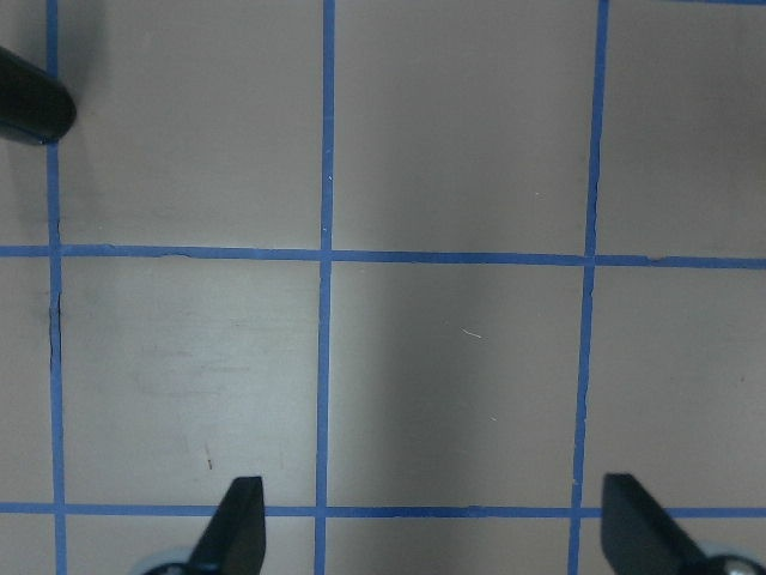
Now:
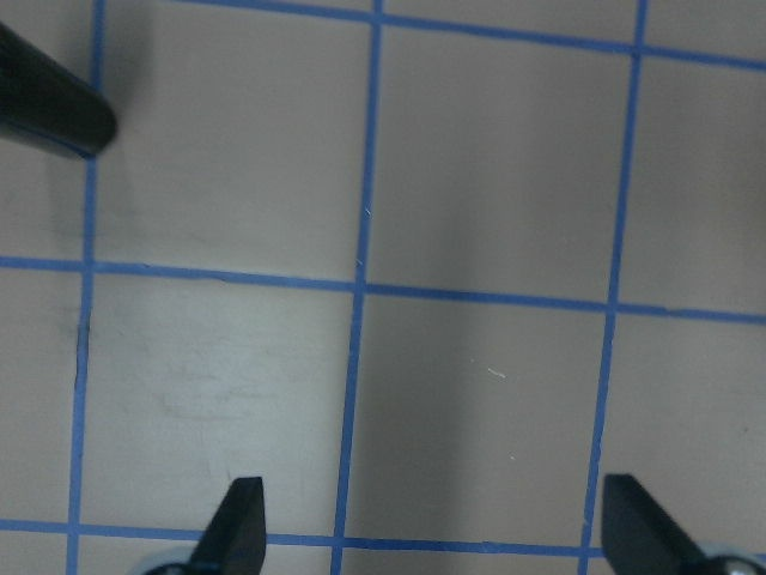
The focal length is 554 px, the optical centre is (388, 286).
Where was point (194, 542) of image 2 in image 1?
[178, 518]
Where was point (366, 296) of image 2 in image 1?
[333, 263]
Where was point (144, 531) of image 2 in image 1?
[128, 509]
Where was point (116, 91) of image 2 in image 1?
[70, 74]
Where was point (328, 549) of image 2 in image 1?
[311, 519]
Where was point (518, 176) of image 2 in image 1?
[481, 130]
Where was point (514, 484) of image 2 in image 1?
[497, 447]
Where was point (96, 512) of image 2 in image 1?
[80, 491]
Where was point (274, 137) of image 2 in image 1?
[229, 107]
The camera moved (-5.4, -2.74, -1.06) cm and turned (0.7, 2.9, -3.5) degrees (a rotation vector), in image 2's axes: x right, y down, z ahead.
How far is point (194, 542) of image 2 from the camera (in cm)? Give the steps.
Match in image 1: (178, 518)
Lens distortion: small
With the camera's turn undone = (178, 518) rotated by (-0.7, -2.9, 3.5) degrees = (130, 517)
Parallax in x = 130 - 194 = -64 px
Pixels from centre = 130 - 388 = -258 px
Depth = (focal length * move right - pixels from centre * move ahead) / parallax = (554 * (-5.4) - (-258) * (-1.06)) / (-64) = (-2991.6 - 273.48) / (-64) = -3265.08 / (-64) = 51.0 cm
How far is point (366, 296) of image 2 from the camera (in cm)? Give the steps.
Match in image 1: (333, 263)
Lens distortion: small
With the camera's turn undone = (333, 263) rotated by (-0.7, -2.9, 3.5) degrees = (306, 265)
Parallax in x = 306 - 366 = -60 px
Pixels from centre = 306 - 388 = -82 px
Depth = (focal length * move right - pixels from centre * move ahead) / parallax = (554 * (-5.4) - (-82) * (-1.06)) / (-60) = (-2991.6 - 86.92) / (-60) = -3078.52 / (-60) = 51.3 cm
